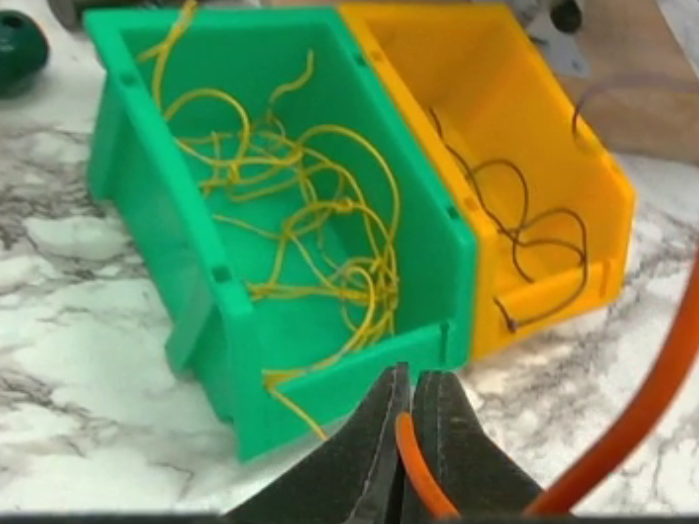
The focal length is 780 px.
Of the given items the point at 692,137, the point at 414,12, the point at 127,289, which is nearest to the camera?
the point at 127,289

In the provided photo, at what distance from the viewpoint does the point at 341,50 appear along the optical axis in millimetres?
373

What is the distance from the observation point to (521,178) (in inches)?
17.62

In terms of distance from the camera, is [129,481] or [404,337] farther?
[404,337]

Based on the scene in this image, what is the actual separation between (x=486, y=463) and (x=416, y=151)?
0.900 ft

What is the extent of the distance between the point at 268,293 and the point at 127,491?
11.0 cm

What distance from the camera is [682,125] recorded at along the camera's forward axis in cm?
64.4

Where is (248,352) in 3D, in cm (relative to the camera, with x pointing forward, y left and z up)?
(28.6, 3.6, -3.3)

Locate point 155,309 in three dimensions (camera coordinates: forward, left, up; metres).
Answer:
(0.353, 0.084, -0.021)

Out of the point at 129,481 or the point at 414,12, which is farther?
the point at 414,12

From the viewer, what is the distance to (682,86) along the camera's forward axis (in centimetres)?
68.4

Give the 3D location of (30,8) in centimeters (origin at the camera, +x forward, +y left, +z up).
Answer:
(41.8, 15.9, 12.7)

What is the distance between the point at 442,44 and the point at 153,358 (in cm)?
23.4

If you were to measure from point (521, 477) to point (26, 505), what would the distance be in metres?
0.249

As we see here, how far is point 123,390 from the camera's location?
327 mm

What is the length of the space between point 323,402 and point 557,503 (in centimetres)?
24.3

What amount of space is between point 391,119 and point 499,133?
125 millimetres

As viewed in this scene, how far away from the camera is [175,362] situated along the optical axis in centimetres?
33.2

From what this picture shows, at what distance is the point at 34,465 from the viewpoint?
0.978 feet

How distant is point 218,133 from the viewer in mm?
400

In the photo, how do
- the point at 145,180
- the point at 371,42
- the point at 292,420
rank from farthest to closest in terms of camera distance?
the point at 371,42
the point at 145,180
the point at 292,420

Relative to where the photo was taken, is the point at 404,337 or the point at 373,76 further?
the point at 373,76

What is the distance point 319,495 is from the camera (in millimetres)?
85
